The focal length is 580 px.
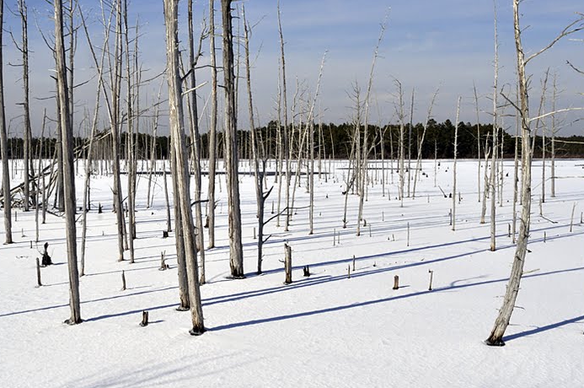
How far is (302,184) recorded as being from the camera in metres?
33.9

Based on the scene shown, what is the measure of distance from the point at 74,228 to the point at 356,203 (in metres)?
18.1

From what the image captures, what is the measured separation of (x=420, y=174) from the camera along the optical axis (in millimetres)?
40882

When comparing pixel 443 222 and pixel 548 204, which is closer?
pixel 443 222

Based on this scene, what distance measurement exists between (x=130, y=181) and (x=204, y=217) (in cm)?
741

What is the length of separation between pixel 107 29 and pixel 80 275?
14.7 ft

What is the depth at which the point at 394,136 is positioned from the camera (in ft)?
177

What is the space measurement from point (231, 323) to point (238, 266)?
260 centimetres

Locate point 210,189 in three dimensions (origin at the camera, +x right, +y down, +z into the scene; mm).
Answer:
(-1609, -91, 11353)

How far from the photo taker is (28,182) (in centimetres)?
2012

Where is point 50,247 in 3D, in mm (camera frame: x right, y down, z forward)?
(-5474, 1220, 12894)

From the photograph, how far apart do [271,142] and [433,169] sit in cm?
1309

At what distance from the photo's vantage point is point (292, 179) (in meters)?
40.6

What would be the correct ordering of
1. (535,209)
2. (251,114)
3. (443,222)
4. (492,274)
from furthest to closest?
(535,209) > (443,222) > (251,114) > (492,274)

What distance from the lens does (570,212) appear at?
20.1 metres

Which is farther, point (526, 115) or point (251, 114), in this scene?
point (251, 114)

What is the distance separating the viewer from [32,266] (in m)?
10.9

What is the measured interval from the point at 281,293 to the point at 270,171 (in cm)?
4046

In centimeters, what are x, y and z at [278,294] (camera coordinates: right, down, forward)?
(-21, 150, 875)

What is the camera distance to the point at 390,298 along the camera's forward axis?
8609 millimetres

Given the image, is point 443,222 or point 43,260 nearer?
point 43,260

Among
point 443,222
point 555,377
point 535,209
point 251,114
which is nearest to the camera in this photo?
point 555,377

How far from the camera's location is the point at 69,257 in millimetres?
6906
